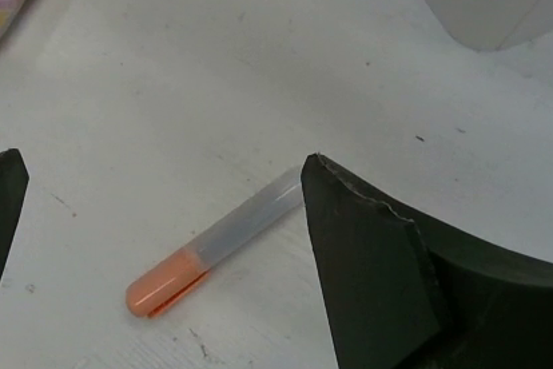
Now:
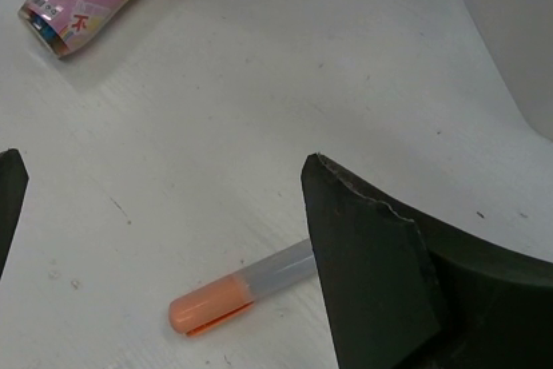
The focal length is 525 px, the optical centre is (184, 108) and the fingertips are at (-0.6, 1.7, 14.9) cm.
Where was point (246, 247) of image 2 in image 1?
[194, 217]
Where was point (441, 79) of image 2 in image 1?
[362, 8]
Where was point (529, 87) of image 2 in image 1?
[446, 0]
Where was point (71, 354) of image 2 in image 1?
[38, 359]
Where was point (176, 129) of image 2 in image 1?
[106, 110]
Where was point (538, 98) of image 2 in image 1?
[457, 10]
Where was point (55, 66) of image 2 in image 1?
out of view
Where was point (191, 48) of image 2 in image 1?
[108, 24]
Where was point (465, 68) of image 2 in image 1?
out of view
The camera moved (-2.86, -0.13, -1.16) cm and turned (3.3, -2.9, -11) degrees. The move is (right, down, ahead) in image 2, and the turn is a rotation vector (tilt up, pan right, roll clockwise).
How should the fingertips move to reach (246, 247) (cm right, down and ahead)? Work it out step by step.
In image 1: (194, 217)
Lens distortion: small
With the camera's turn undone = (194, 217) rotated by (-3.3, 2.9, 11) degrees = (197, 251)
Parallax in x = 197 − 246 = -49 px
Pixels from centre = 197 − 184 = 13 px
Depth = (focal length × move right − pixels from centre × move ahead) ÷ parallax = (525 × (-2.86) − 13 × (-1.16)) ÷ (-49) = (-1501.5 − (-15.08)) ÷ (-49) = -1486.42 ÷ (-49) = 30.3 cm
Right of the camera = (x − centre x) × depth ÷ focal length = (246 − 184) × 30.3 ÷ 525 = 3.6 cm
Down from the camera = (y − centre y) × depth ÷ focal length = (247 − 108) × 30.3 ÷ 525 = 8.0 cm
Offset = (right, down, depth) − fingertips = (3.6, 8.0, 30.3) − (-0.6, 1.7, 14.9) = (4.2, 6.3, 15.4) cm
Between the fingers? no
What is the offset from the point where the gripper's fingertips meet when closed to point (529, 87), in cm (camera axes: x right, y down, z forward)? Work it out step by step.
In image 1: (446, 0)
Lens distortion: small
With the camera's turn undone = (446, 0) rotated by (-3.3, 2.9, 11) degrees = (491, 84)
Parallax in x = 491 − 529 = -38 px
Pixels from centre = 491 − 184 = 307 px
Depth = (focal length × move right − pixels from centre × move ahead) ÷ parallax = (525 × (-2.86) − 307 × (-1.16)) ÷ (-38) = (-1501.5 − (-356.12)) ÷ (-38) = -1145.38 ÷ (-38) = 30.1 cm
Right of the camera ≈ 20.1 cm
Down from the camera ≈ -1.2 cm
Offset = (right, down, depth) − fingertips = (20.1, -1.2, 30.1) − (-0.6, 1.7, 14.9) = (20.7, -2.9, 15.2) cm
Between the fingers? no
